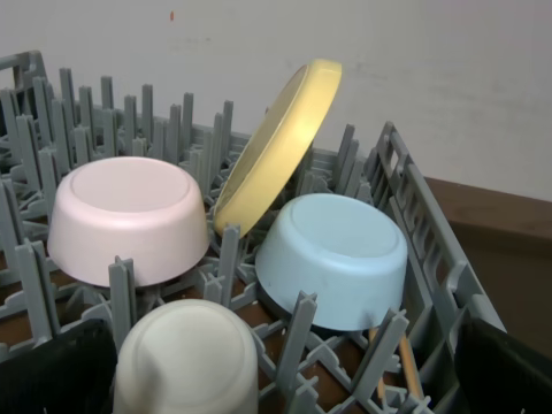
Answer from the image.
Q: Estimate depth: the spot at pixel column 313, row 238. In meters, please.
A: 0.25 meters, roughly.
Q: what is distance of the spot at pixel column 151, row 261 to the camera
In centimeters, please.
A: 25 centimeters from the camera.
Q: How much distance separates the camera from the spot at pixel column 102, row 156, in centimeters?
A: Roughly 46 centimeters from the viewpoint.
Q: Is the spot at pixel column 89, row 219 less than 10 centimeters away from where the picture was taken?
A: No
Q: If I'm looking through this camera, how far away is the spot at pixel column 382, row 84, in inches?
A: It's 22 inches away.
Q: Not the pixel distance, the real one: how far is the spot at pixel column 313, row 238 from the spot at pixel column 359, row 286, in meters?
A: I'd say 0.04 meters.
